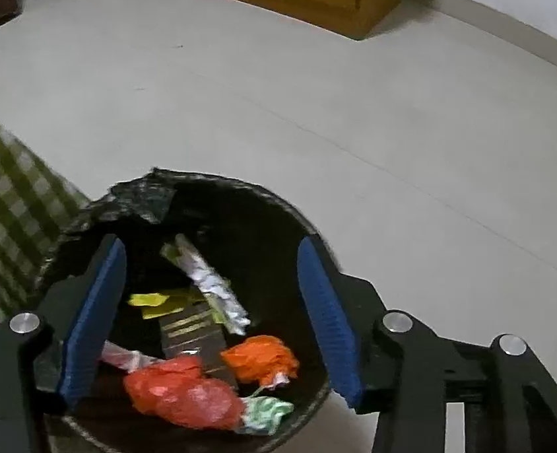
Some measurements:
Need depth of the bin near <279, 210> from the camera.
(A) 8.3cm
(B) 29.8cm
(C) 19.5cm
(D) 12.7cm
(B) 29.8cm
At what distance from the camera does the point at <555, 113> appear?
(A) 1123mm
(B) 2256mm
(A) 1123mm
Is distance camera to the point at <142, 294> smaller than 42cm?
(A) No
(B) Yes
(B) Yes
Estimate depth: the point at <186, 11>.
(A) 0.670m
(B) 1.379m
(B) 1.379m
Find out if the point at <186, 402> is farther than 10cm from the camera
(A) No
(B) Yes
(B) Yes
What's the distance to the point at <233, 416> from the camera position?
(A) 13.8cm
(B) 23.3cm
(B) 23.3cm
